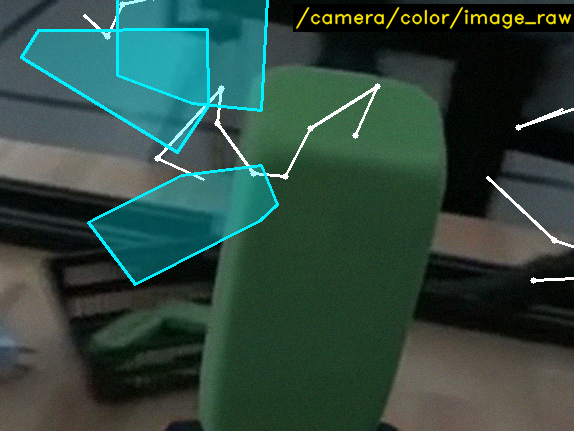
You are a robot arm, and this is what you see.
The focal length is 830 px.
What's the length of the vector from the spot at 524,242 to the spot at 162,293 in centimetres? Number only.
33.4
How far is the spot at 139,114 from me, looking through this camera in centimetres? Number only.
301.2
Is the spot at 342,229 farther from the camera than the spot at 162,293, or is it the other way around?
spot at 162,293
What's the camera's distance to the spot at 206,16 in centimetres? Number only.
100.3
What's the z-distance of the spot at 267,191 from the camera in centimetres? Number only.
8.8
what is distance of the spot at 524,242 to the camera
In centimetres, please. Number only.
75.5
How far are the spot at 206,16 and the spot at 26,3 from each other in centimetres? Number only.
322.1
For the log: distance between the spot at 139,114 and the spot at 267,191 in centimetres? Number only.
299.4
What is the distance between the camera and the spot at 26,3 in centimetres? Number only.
392.1
